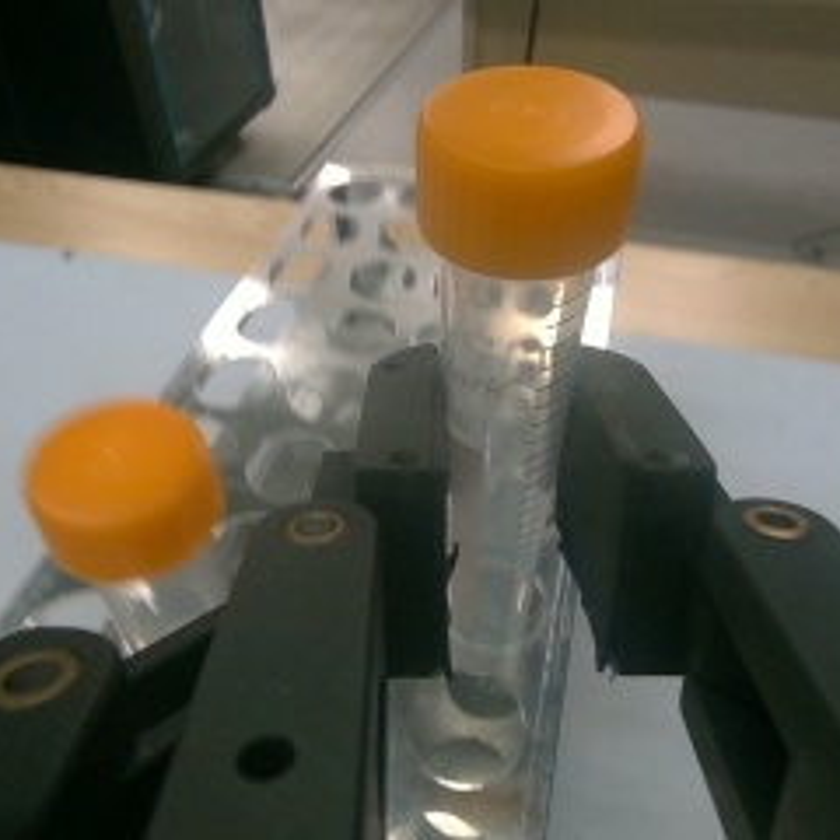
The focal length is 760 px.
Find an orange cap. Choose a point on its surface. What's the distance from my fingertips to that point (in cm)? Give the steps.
Where the fingertips would meet: pixel (507, 464), depth ≈ 11.2 cm
Orange cap: pixel (526, 131), depth ≈ 6.1 cm
Ahead = object depth - fingertip depth = 6.1 - 11.2 = -5.1 cm
Right of the fingertips ≈ -0.2 cm
Down from the fingertips ≈ -3.0 cm
Distance = √(ahead² + right² + down²) = √((-5.1)² + (-0.2)² + (-3.0)²) = 5.9 cm
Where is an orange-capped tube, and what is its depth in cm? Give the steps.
Pixel: (124, 502)
Opposite edges: (52, 558), (215, 477)
Apparent size = √((215 - 52)² + (558 - 477)²) = 182 px
Actual size ≈ 2.0 cm
Depth = focal length × actual size / apparent size = 760 × 2.0 / 182 = 8.4 cm
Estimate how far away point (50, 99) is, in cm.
132.7
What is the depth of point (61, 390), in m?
0.287
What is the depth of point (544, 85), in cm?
6.6
